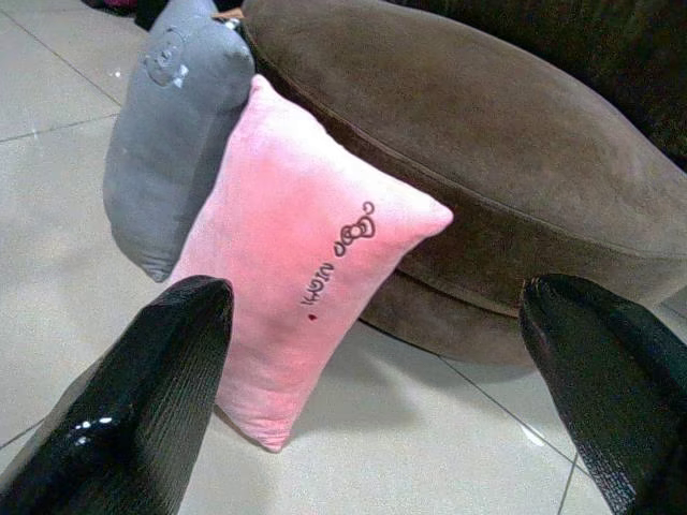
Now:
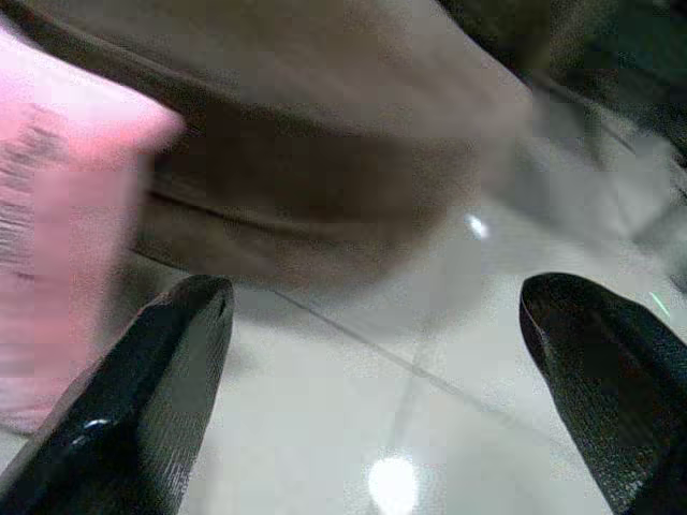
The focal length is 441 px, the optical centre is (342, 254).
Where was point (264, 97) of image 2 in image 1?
[515, 207]
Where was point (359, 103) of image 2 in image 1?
[592, 221]
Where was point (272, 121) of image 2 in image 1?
[514, 226]
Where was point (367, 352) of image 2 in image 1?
[524, 434]
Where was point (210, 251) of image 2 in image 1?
[407, 314]
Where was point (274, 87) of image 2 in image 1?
[525, 201]
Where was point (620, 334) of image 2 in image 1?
on the gripper
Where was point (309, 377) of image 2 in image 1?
[471, 445]
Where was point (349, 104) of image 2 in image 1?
[583, 221]
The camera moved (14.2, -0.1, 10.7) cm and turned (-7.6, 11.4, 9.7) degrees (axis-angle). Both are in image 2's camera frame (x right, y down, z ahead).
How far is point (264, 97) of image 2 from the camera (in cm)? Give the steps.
In image 1: (515, 207)
Lens distortion: small
Without the rotation = (515, 207) rotated by (7.6, -11.4, -9.7) degrees = (409, 130)
Shift in x = 409 - 264 = 145 px
Pixels from centre = 409 - 342 = 67 px
Depth = (focal length * move right - pixels from centre * move ahead) / shift = (441 * 14.2 - 67 * 10.7) / 145 = (6262.2 - 716.9) / 145 = 5545.3 / 145 = 38.2 cm
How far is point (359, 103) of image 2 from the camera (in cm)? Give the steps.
In image 1: (592, 221)
Lens distortion: small
Without the rotation = (592, 221) rotated by (7.6, -11.4, -9.7) degrees = (478, 134)
Shift in x = 478 - 359 = 119 px
Pixels from centre = 478 - 342 = 136 px
Depth = (focal length * move right - pixels from centre * move ahead) / shift = (441 * 14.2 - 136 * 10.7) / 119 = (6262.2 - 1455.2) / 119 = 4807 / 119 = 40.4 cm
